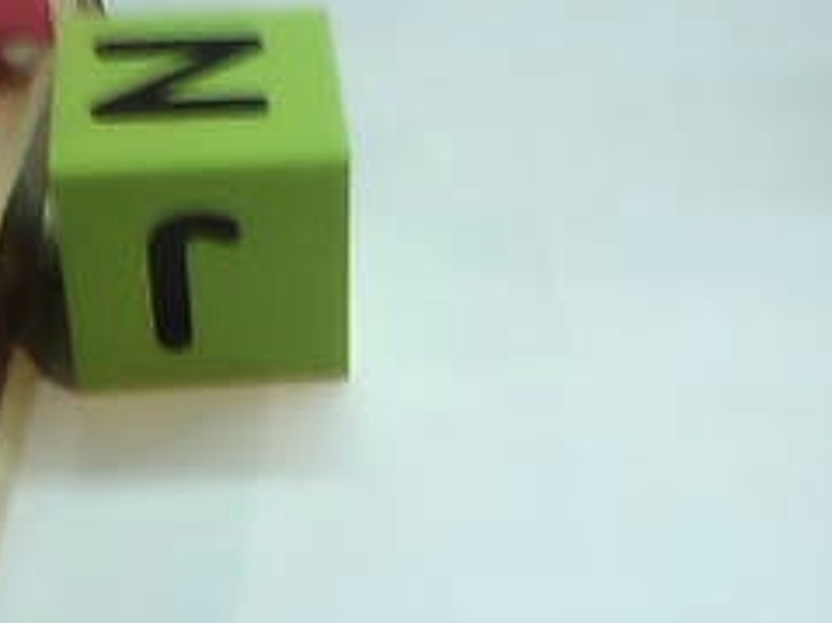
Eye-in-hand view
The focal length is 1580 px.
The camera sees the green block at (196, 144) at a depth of 10.4 inches.
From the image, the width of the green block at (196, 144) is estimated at 1.9 inches.
